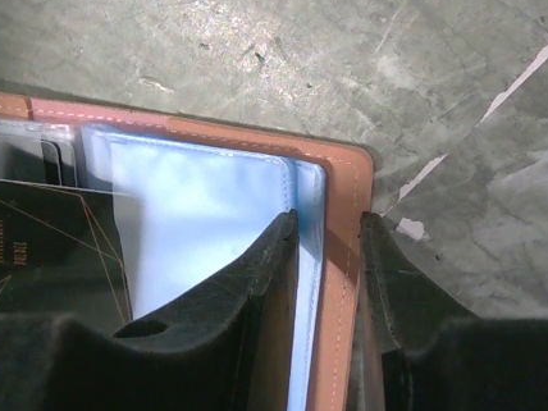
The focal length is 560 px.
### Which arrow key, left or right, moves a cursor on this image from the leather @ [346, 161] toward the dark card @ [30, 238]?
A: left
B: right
A

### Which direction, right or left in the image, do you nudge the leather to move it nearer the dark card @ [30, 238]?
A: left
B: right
A

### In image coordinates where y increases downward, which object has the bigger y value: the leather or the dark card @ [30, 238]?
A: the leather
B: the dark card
B

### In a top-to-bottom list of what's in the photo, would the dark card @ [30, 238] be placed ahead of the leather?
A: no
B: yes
A

